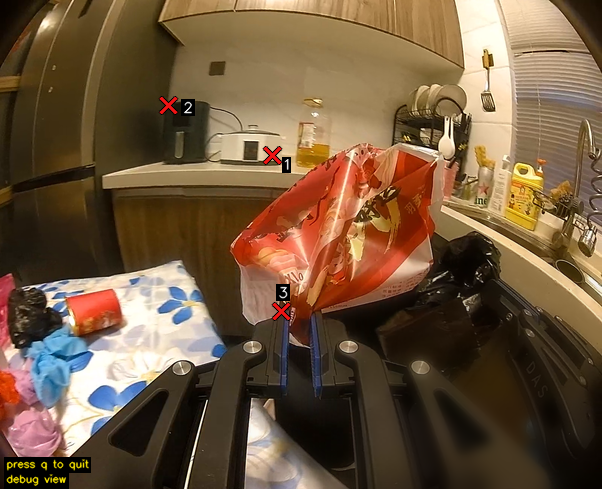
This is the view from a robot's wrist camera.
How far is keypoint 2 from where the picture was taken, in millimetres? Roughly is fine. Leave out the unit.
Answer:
805
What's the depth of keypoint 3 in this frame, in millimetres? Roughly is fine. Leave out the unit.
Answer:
101
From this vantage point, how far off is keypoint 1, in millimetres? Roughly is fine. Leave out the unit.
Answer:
935
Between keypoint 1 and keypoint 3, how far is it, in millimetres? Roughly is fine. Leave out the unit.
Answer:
938
